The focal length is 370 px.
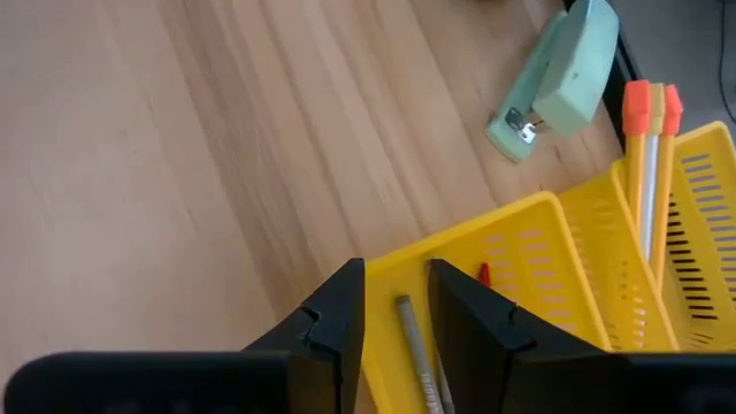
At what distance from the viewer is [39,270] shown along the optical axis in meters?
0.149

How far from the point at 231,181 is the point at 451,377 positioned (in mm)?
136

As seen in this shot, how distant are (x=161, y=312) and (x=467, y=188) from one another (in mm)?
173

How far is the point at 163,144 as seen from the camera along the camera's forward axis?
0.171 m

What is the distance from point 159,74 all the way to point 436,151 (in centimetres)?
15.0

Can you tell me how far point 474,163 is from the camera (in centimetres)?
23.0

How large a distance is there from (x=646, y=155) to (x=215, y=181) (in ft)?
0.702

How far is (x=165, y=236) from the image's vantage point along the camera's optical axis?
0.166m

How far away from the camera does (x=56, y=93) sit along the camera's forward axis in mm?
159

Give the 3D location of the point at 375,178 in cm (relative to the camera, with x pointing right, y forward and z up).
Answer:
(0.5, 20.6, 1.6)

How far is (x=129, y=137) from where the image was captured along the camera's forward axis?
0.167 metres

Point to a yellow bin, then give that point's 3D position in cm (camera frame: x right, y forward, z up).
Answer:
[541, 265], at (8.9, 18.9, -2.9)

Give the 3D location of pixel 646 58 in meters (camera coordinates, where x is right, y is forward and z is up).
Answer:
(0.223, 0.293, 0.119)

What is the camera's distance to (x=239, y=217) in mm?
178

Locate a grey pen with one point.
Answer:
[416,344]

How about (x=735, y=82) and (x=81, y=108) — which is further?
(x=735, y=82)

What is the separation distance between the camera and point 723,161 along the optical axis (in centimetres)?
23.2

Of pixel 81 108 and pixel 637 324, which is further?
pixel 637 324
